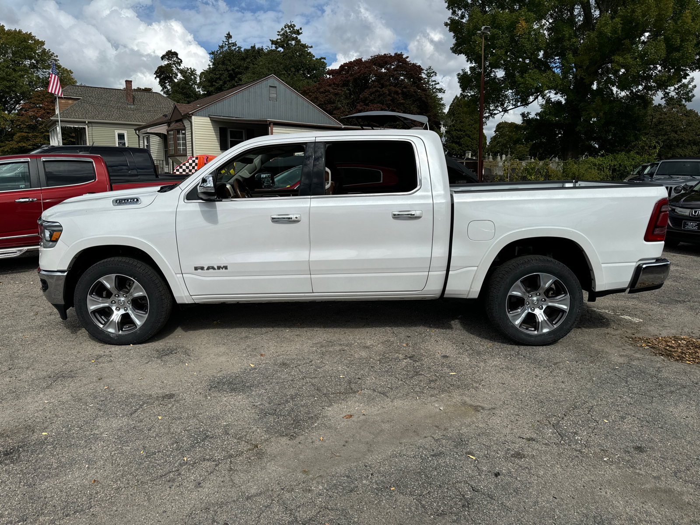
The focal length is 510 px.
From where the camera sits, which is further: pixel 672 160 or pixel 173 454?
pixel 672 160

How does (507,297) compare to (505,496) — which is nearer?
(505,496)

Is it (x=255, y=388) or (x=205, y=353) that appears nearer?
(x=255, y=388)

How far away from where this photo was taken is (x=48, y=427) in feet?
11.2

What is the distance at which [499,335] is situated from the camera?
199 inches

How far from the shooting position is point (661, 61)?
22.7 metres

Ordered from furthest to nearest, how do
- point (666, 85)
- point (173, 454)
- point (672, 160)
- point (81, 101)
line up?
point (81, 101), point (666, 85), point (672, 160), point (173, 454)

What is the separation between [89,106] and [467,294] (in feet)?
153

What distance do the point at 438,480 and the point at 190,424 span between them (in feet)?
5.47

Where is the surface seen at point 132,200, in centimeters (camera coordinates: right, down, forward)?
(-199, -57, 468)

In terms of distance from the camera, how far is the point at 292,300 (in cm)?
477

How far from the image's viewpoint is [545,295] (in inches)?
184

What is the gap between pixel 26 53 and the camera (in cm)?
5191

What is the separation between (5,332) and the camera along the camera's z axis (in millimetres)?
5340

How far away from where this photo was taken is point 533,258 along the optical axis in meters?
4.63

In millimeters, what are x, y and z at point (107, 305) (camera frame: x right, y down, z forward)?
(-2232, 397, 4715)

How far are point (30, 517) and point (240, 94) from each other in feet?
100

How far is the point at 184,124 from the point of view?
29.3m

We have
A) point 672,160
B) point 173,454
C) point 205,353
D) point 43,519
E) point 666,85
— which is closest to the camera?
point 43,519

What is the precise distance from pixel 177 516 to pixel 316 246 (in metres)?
2.54

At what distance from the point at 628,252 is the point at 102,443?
4.39 meters

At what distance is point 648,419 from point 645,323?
237cm

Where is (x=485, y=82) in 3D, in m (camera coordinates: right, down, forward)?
(7.46, -9.94, 28.22)
